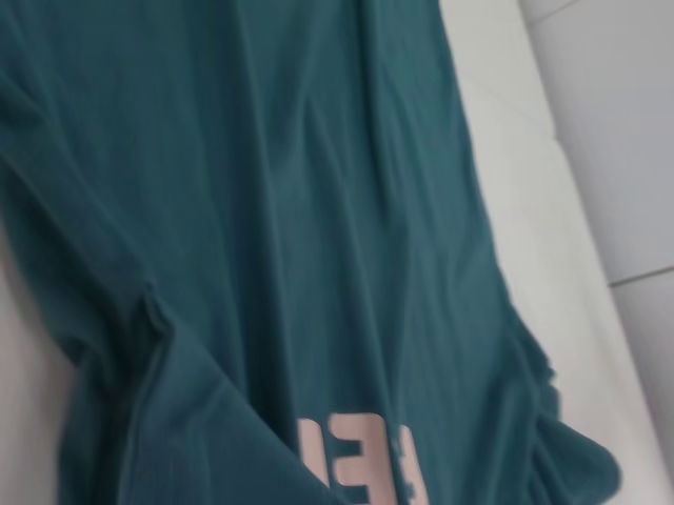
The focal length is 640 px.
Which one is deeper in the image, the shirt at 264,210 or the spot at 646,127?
I think the spot at 646,127.
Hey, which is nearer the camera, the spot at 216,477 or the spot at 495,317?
The spot at 216,477 is closest.
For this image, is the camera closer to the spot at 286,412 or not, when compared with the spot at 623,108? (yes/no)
Yes.
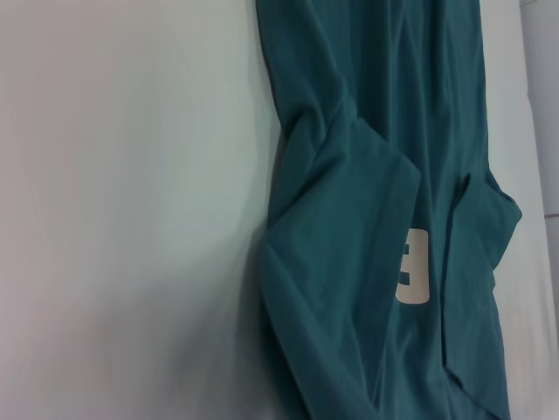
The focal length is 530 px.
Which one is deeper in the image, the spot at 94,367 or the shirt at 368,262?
I think the shirt at 368,262.
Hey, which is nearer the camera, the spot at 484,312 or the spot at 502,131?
The spot at 484,312 is closest.
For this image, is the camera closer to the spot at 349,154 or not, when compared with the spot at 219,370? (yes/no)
No.
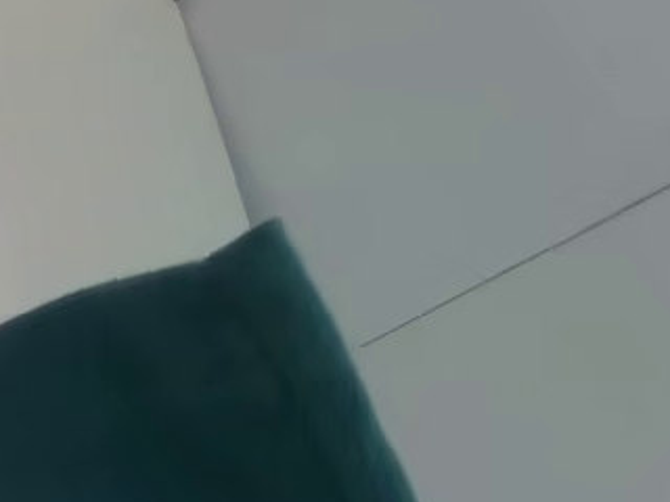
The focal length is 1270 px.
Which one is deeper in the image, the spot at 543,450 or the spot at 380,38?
I think the spot at 380,38.
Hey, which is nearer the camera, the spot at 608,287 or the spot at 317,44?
The spot at 608,287 is closest.
